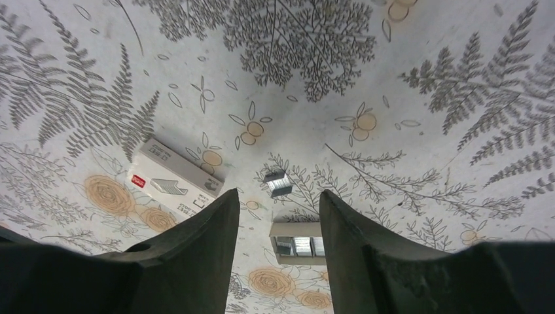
Prompt: Along the optical axis, what's the offset from the point at (x=516, y=52) to the point at (x=350, y=184)? [inches]
Response: Around 2 inches, I think.

Prompt: Need depth of the point at (x=203, y=70) from the camera. [inches]
Response: Close to 6 inches.

Prompt: Find the depth of the point at (x=37, y=46). [inches]
Response: About 6 inches.

Prompt: Distance from camera: which is greater, the point at (x=444, y=37) or the point at (x=239, y=65)?
Response: the point at (x=239, y=65)

Prompt: In three-dimensional space, how far apart are the point at (x=444, y=37) and the point at (x=239, y=65)? [inches]
Response: Looks like 4 inches.

Prompt: What's the distance between the point at (x=523, y=130) and the point at (x=350, y=184)? [inches]
Response: Around 4 inches.

Prompt: Is the separation between the point at (x=523, y=130) and the camera under 9.5 inches? Answer yes or no.
Response: yes

